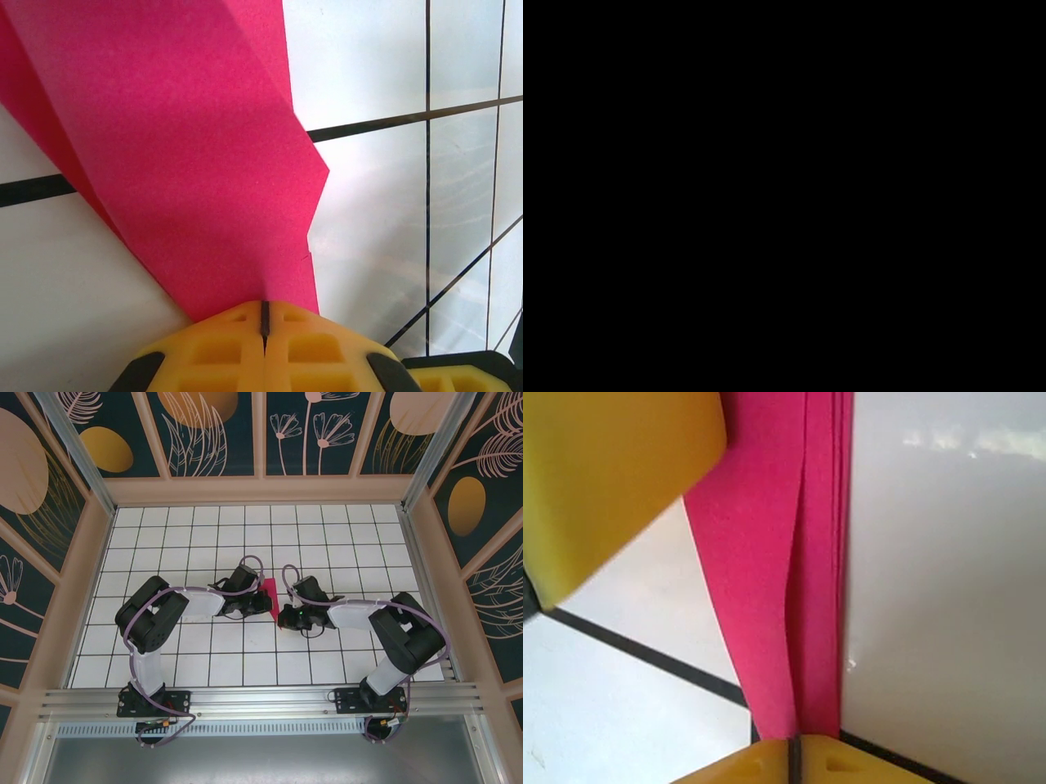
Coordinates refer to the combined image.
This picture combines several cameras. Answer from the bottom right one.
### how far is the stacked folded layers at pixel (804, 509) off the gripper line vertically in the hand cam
1.7 in up.

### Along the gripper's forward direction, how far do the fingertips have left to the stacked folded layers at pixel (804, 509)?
That'd be 0.4 in.

